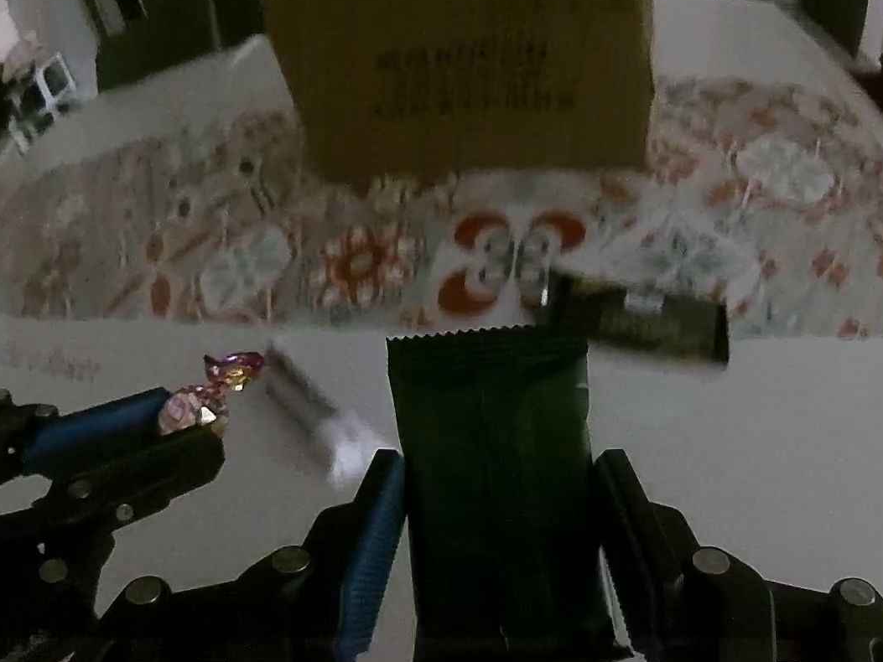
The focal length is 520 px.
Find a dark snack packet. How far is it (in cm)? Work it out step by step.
Position in the image: (662, 323)
Endpoints: (544, 302), (728, 334)
Apparent size = √((728 - 544)² + (334 - 302)²) = 187 px
Actual size ≈ 8.7 cm
Distance = focal length × actual size / apparent size = 520 × 8.7 / 187 = 24.2 cm
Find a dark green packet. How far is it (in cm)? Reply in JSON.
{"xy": [490, 410], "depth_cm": 11.8}
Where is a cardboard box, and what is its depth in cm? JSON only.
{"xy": [433, 50], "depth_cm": 26.2}
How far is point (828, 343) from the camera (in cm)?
22.0
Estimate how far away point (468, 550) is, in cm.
10.6
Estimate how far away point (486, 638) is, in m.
0.099
